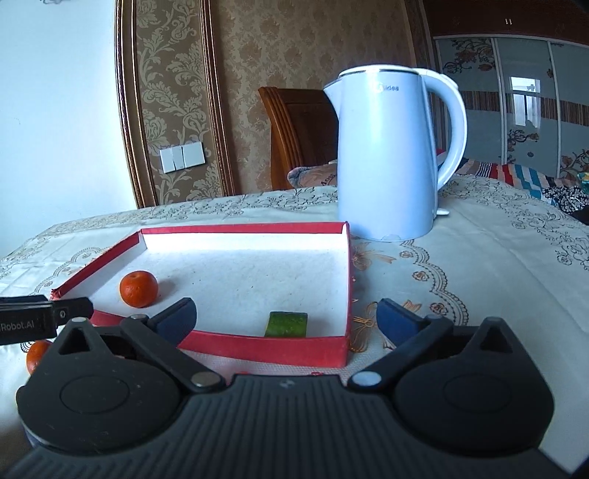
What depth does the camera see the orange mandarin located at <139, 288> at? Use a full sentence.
Measured from the camera, the orange mandarin located at <139, 288> is 25.4 cm away.
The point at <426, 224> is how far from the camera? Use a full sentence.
The camera sees the point at <426, 224> at a depth of 35.5 cm.
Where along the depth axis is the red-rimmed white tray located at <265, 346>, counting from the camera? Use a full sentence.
Looking through the camera, the red-rimmed white tray located at <265, 346> is about 17.4 cm away.
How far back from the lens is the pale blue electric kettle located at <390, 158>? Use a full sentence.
The pale blue electric kettle located at <390, 158> is at a depth of 32.7 cm.
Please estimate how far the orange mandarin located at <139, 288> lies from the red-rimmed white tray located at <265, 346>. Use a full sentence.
The straight-line distance between the orange mandarin located at <139, 288> and the red-rimmed white tray located at <265, 346> is 16.1 cm.
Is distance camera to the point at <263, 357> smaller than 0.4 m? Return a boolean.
True
